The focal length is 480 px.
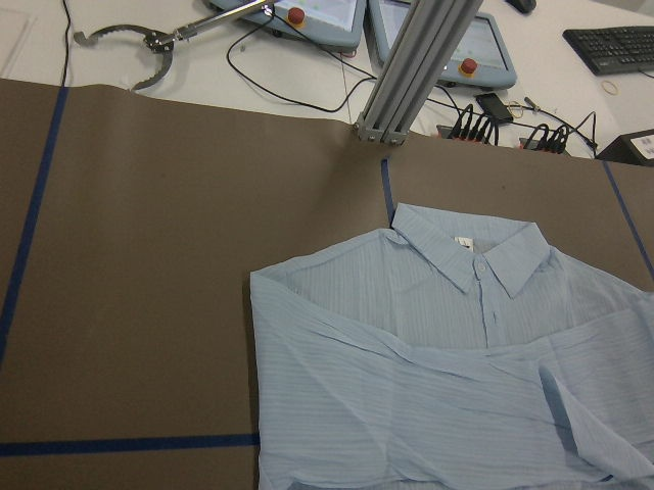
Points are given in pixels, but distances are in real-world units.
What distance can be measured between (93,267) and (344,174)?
0.304 meters

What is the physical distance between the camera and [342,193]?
58.0cm

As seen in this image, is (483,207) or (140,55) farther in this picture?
(140,55)

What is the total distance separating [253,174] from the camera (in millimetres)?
557

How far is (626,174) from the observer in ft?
2.486

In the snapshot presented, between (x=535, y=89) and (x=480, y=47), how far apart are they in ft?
0.485

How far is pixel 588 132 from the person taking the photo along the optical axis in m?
0.941

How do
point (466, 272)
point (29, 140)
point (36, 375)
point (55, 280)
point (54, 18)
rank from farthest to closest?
point (54, 18) > point (466, 272) > point (29, 140) > point (55, 280) > point (36, 375)

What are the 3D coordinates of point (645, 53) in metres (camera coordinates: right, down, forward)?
(0.759, -0.465, 1.127)

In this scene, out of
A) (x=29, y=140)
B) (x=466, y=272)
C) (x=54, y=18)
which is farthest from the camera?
(x=54, y=18)

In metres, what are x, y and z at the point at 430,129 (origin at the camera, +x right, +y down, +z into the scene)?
(0.170, -0.196, 0.785)

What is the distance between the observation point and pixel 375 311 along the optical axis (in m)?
0.513

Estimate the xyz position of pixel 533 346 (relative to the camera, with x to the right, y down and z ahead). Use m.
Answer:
(0.238, 0.114, 0.548)

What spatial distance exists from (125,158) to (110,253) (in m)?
0.117

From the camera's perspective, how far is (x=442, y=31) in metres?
0.524

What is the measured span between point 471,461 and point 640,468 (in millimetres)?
206

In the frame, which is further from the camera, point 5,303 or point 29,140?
point 29,140

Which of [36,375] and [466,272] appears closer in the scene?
[36,375]

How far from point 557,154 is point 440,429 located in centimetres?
48.2

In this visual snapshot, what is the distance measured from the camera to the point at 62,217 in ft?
1.535

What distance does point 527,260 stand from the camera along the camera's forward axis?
605mm

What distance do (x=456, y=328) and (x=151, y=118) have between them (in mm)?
424

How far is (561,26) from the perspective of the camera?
1120 mm
